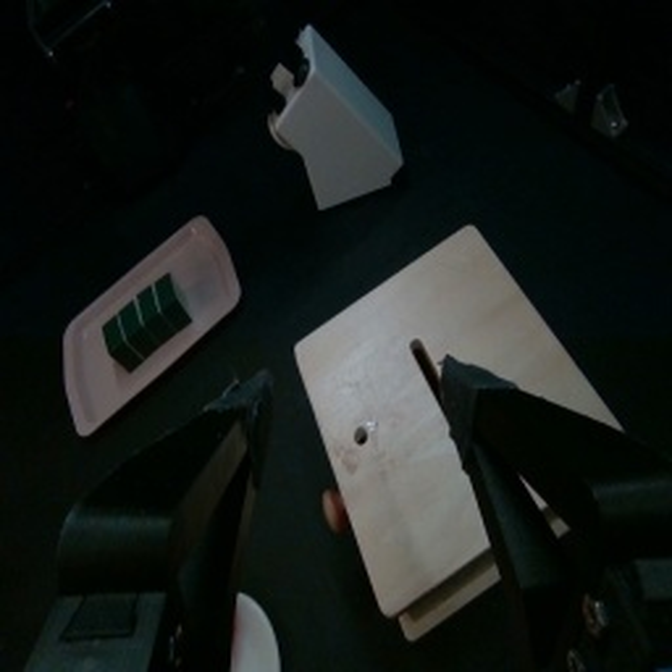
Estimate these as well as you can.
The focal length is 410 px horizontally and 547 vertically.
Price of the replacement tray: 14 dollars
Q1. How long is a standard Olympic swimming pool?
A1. An Olympic swimming pool is 50 metres long.

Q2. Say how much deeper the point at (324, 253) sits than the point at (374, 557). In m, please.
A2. Roughly 0.250 m.

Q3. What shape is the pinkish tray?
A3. It is a long rectangle with rounded corners.

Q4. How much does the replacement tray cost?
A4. 14 dollars

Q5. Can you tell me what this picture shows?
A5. It shows a dark tabletop with a pale wooden board-like object, a pinkish tray holding a dark green segmented block, and a white angular object, with black gripper fingers in the foreground.

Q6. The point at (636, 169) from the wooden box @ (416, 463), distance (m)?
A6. Roughly 0.349 m.

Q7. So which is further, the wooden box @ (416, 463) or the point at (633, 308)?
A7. The point at (633, 308).

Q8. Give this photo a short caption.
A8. Gripper over a dim tabletop

